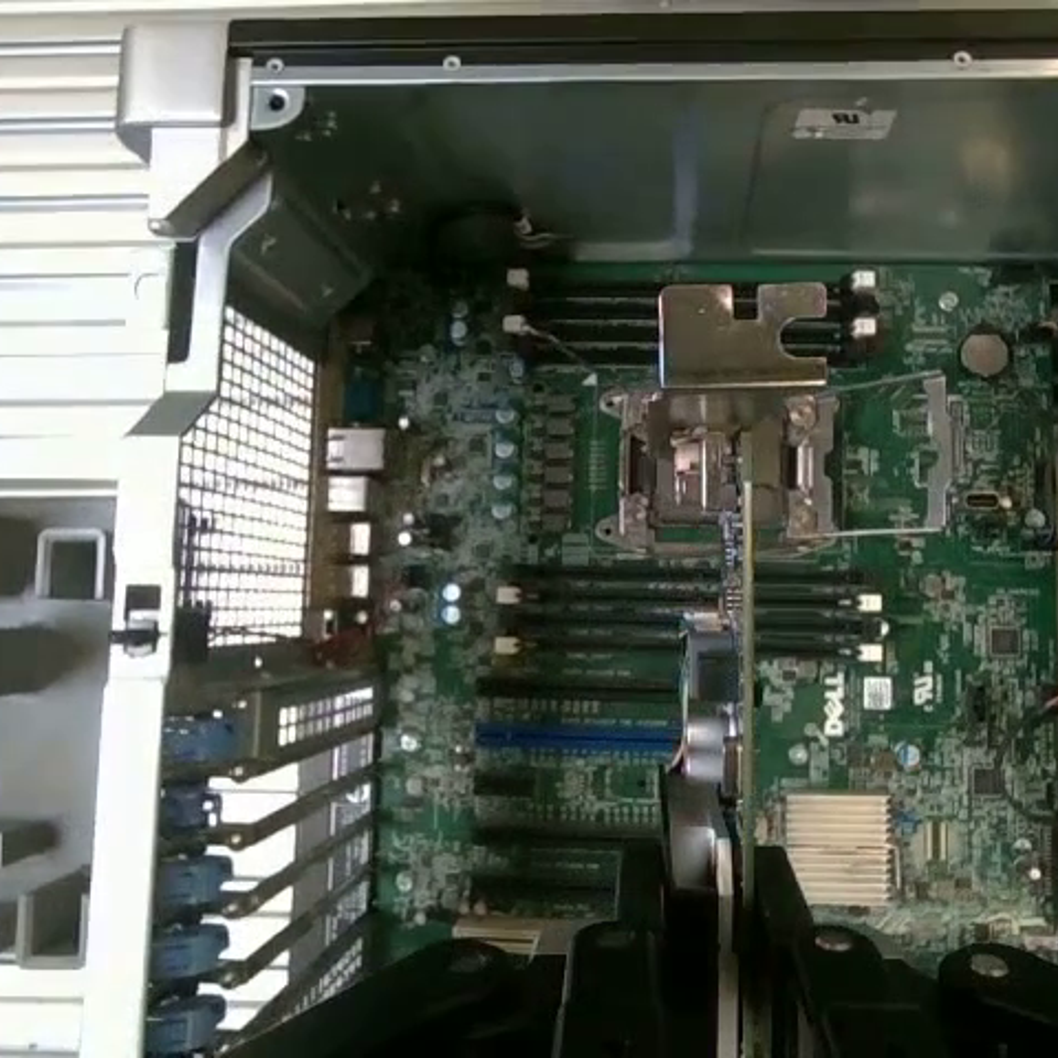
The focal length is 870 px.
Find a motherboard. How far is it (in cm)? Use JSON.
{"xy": [545, 516], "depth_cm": 37.0}
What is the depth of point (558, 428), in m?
0.375
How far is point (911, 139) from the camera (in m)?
0.280
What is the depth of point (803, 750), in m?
0.364
